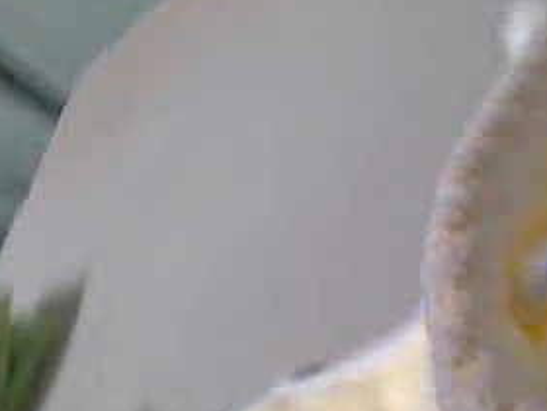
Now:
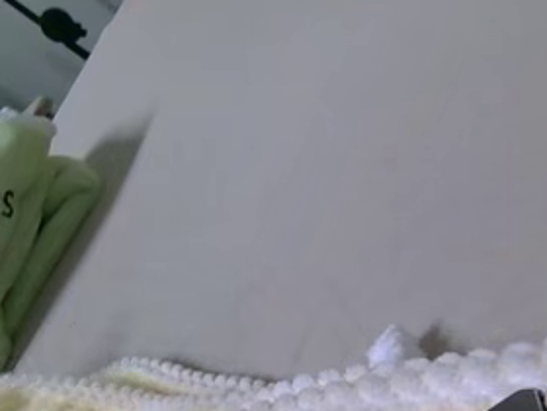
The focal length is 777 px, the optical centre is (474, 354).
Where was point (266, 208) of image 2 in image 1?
[192, 315]
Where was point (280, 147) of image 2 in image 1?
[193, 276]
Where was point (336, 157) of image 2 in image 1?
[232, 274]
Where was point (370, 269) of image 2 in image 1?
[263, 332]
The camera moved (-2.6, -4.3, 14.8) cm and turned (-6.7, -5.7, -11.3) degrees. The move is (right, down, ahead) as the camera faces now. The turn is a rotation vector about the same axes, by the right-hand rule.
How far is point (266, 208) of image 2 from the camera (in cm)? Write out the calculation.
In image 1: (192, 315)
Lens distortion: small
Without the rotation = (192, 315) rotated by (6.7, 5.7, 11.3) degrees = (294, 179)
Disparity in y = 179 - 208 = -29 px
Pixels from centre = 179 - 354 = -175 px
Depth = (focal length * move down - pixels from centre * move ahead) / disparity = (777 * (-4.3) - (-175) * 14.8) / (-29) = (-3341.1 - (-2590)) / (-29) = -751.1 / (-29) = 25.9 cm
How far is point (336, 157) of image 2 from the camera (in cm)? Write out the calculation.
In image 1: (232, 274)
Lens distortion: small
Without the rotation = (232, 274) rotated by (6.7, 5.7, 11.3) degrees = (339, 146)
Disparity in y = 146 - 157 = -11 px
Pixels from centre = 146 - 354 = -208 px
Depth = (focal length * move down - pixels from centre * move ahead) / disparity = (777 * (-4.3) - (-208) * 14.8) / (-11) = (-3341.1 - (-3078.4)) / (-11) = -262.7 / (-11) = 23.9 cm
